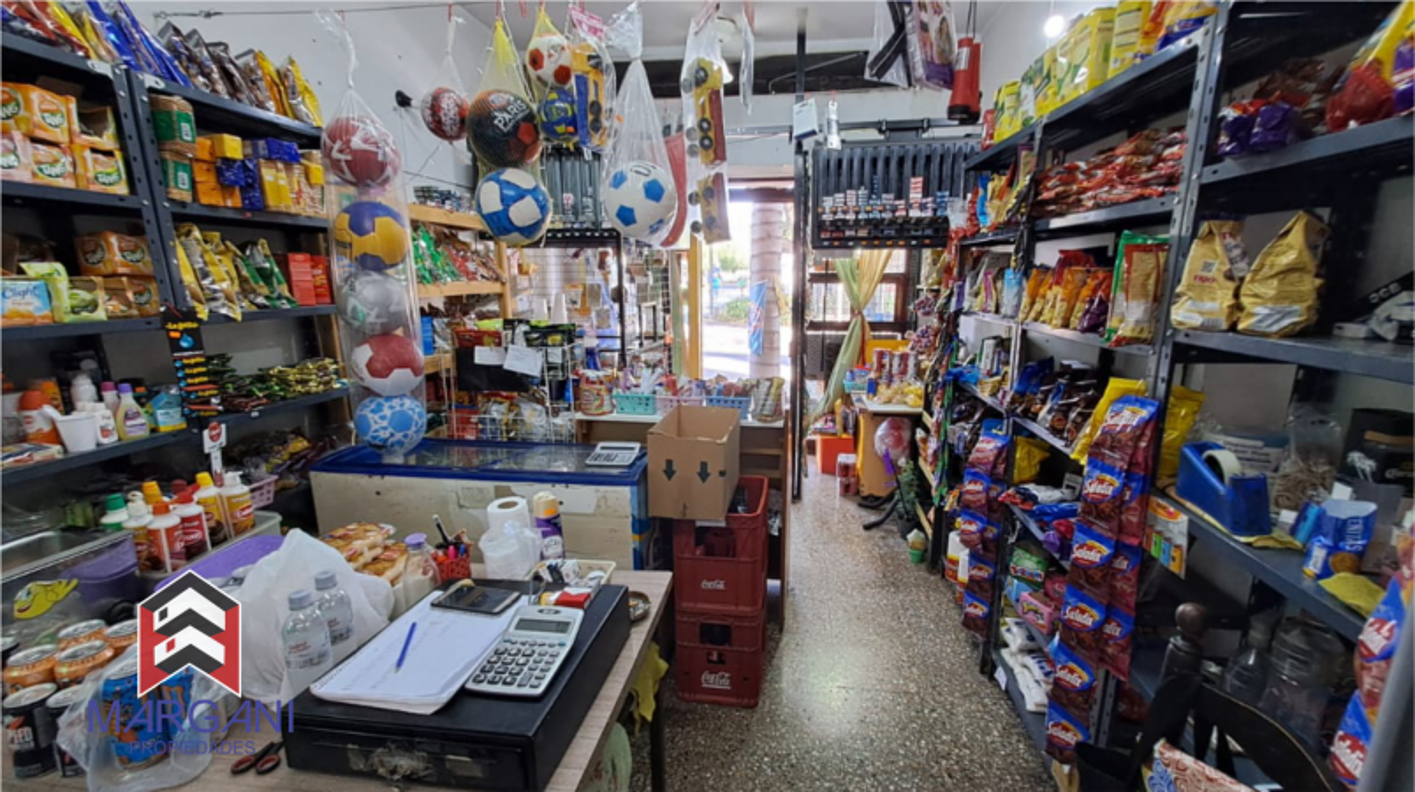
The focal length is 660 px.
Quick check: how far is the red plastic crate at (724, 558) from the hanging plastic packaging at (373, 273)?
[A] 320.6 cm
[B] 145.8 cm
[B]
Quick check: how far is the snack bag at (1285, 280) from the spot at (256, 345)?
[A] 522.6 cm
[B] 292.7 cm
[B]
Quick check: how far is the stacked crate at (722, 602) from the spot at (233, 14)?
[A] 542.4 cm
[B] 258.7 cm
[B]
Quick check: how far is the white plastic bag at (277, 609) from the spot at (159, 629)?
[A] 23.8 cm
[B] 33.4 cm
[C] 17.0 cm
[C]
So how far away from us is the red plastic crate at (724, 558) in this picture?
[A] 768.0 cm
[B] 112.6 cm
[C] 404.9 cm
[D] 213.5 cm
[D]
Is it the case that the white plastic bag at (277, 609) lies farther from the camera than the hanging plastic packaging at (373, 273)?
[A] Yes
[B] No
[B]
